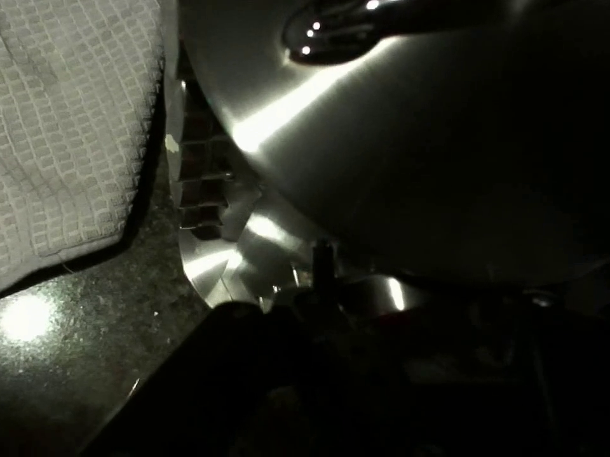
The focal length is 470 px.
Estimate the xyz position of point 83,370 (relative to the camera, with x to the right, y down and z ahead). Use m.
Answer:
(-0.187, 0.120, 0.397)

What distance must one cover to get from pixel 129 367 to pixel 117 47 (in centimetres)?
30.3

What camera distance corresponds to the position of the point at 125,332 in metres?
0.41

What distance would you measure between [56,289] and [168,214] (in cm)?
11.5

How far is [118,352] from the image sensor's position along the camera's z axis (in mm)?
406

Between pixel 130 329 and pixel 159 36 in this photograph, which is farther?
pixel 159 36

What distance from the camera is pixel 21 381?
1.263ft

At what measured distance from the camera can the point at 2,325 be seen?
15.43 inches

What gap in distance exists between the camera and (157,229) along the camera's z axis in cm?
43.9

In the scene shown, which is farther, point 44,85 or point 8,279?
point 44,85

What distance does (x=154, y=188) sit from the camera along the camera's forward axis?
448 millimetres

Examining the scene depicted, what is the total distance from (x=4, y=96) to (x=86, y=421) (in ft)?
0.98

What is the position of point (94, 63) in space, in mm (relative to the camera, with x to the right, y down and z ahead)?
(-204, -161, 456)

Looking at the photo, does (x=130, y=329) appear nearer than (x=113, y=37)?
Yes

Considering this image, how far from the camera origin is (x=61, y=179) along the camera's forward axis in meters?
0.41

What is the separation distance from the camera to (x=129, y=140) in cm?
42.0

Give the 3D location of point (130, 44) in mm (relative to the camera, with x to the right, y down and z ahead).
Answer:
(-169, -179, 456)

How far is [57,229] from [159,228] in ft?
0.28

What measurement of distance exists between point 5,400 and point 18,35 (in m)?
0.33

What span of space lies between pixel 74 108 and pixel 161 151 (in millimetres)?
85

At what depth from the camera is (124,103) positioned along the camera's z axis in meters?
0.43
